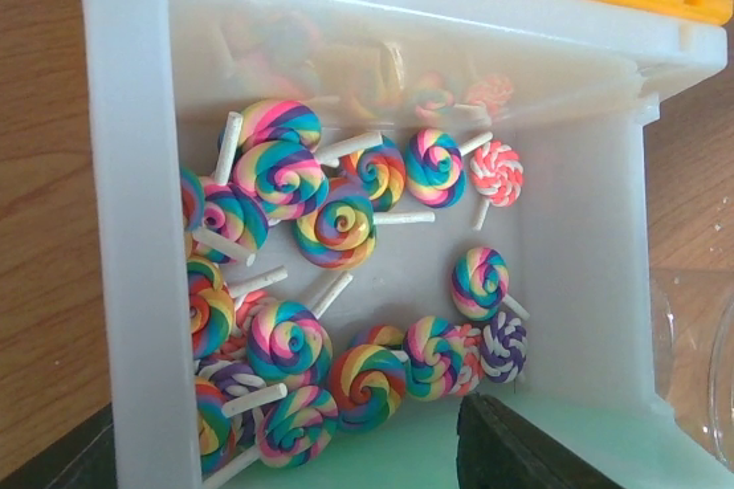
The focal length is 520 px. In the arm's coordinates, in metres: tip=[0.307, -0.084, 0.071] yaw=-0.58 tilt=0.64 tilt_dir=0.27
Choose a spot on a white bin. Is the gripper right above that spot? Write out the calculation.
White bin: at (591, 66)
Spot straight below the gripper: (237, 379)
Offset right in the image: about 0.067 m
Offset up in the image: about 0.075 m
Image right, in the arm's axes = (cos(yaw), sin(yaw)) = (cos(-0.58), sin(-0.58)) = (0.836, -0.548)
Image up, in the arm's axes = (-sin(yaw), cos(yaw)) = (0.548, 0.836)
Move = offset right * image right + offset up * image up = 0.067 * (0.836, -0.548) + 0.075 * (0.548, 0.836) = (0.097, 0.026) m
Target = tip + move = (0.307, -0.084) + (0.097, 0.026) = (0.404, -0.058) m
Length of the move = sqrt(0.097^2 + 0.026^2) = 0.100 m
Lined up (within 0.02 m)? 0.100 >= 0.02, so no
